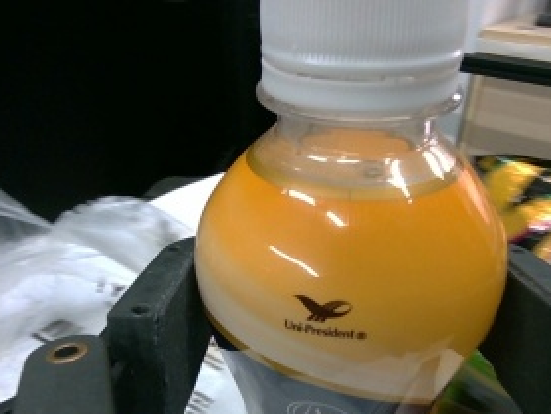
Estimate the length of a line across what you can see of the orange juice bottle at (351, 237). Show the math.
Real size ~ 5.7 cm
Endpoints: (197, 237), (506, 237)
Size in the image = 506 - 197 = 309 px
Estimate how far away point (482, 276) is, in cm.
7.2
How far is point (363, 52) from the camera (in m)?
0.059
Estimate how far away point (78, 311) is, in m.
0.389
